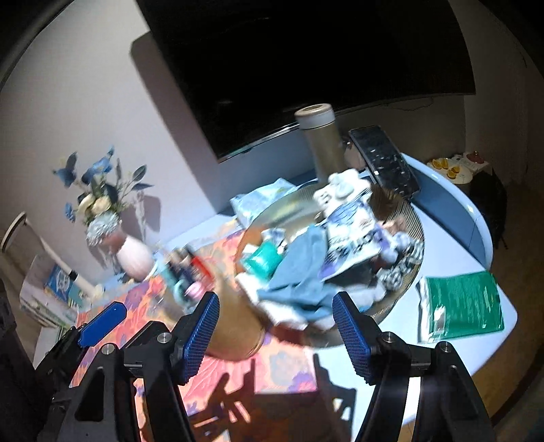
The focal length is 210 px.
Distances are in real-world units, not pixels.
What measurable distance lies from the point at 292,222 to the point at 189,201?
0.317 m

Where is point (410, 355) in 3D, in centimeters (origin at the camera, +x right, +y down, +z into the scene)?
(5.2, 4.4, 5.9)

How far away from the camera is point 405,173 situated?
0.303m

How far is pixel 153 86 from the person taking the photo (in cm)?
32.8

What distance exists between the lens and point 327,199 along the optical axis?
327mm

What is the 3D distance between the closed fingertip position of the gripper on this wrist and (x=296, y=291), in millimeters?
103

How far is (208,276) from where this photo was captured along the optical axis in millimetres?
212

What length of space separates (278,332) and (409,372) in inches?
9.34

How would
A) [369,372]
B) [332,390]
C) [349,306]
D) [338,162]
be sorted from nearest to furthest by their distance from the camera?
[369,372], [349,306], [332,390], [338,162]

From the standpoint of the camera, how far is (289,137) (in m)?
0.499

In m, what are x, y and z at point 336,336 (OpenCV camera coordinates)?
(0.079, 0.123, 0.242)

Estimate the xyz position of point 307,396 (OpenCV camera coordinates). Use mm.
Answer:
(39, 182, 193)

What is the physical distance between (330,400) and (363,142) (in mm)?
403

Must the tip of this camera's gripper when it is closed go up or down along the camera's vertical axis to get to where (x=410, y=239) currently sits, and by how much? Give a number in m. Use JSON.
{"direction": "up", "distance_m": 0.038}

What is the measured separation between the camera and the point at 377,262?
0.235 meters

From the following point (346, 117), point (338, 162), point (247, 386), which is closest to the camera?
point (247, 386)

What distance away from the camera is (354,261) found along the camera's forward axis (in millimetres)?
205

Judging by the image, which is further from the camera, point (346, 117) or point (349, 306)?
point (346, 117)

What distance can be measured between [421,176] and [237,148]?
35.8cm

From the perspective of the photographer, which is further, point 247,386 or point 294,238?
point 294,238

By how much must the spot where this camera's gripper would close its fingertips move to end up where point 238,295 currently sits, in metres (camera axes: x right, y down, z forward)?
(-0.044, 0.028, 0.111)

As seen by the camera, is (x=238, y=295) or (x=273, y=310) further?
(x=238, y=295)

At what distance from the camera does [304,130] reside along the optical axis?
1.121ft

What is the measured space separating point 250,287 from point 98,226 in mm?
399

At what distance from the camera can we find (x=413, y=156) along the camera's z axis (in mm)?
599

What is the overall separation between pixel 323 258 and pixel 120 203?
0.485 m

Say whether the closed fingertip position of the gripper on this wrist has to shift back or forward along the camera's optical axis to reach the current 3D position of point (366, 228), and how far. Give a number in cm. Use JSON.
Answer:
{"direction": "forward", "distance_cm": 7.6}
